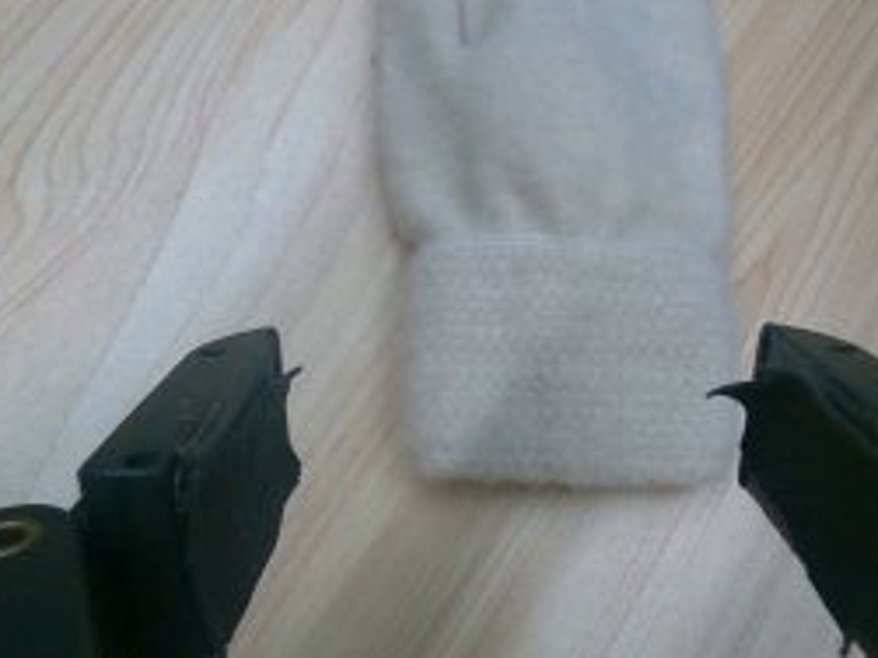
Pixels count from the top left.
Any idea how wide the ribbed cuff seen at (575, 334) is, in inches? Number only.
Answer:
2.0
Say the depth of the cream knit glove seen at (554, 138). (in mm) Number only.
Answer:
166
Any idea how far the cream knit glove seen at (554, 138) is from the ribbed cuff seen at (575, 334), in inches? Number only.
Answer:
1.7
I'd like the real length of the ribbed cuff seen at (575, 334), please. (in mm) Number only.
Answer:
74
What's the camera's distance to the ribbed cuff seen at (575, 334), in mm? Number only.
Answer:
163
